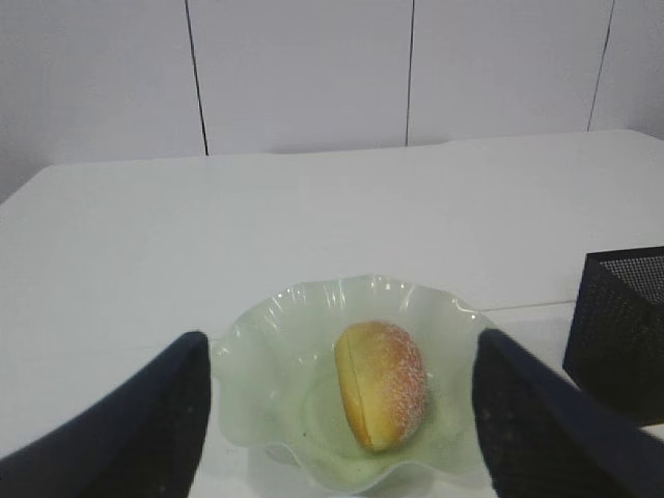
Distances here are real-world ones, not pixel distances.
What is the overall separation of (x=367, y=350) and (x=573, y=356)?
18.1 cm

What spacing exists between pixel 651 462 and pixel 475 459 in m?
0.275

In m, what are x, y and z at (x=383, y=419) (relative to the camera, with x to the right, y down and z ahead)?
(0.032, 0.120, 0.327)

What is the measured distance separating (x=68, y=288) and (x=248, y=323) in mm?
273

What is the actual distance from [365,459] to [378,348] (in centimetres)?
7.4

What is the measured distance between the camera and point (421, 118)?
3.371 feet

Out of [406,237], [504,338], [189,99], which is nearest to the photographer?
[504,338]

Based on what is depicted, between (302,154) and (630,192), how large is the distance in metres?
0.575

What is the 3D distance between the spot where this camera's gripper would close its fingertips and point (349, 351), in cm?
26.3

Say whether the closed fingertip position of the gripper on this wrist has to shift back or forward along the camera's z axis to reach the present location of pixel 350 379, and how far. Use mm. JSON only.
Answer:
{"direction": "forward", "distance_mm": 232}

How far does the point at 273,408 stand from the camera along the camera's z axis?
1.276 ft

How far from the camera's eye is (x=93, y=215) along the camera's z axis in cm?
76.1

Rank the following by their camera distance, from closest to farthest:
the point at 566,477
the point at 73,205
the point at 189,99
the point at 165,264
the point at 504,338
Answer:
the point at 566,477
the point at 504,338
the point at 165,264
the point at 73,205
the point at 189,99

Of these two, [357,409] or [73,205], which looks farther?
[73,205]

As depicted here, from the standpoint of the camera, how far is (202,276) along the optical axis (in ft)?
1.936

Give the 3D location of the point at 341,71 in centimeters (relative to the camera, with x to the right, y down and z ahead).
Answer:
(1.7, -30.2, 95.8)

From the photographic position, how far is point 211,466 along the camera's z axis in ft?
1.154

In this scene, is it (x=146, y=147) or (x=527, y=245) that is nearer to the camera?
(x=527, y=245)

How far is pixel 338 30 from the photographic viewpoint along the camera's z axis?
3.034ft

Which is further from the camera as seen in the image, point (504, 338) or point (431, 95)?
point (431, 95)

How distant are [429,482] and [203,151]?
80.2 cm

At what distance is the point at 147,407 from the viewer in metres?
0.085

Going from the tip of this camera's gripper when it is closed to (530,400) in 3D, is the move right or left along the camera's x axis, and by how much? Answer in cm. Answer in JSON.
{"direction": "right", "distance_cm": 3.2}

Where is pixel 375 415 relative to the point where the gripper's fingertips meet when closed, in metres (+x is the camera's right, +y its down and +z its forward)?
(0.025, 0.086, 0.208)

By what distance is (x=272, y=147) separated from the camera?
1.012 meters

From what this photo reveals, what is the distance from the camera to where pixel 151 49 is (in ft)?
2.951

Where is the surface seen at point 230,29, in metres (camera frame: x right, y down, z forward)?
(-0.179, -0.355, 0.901)
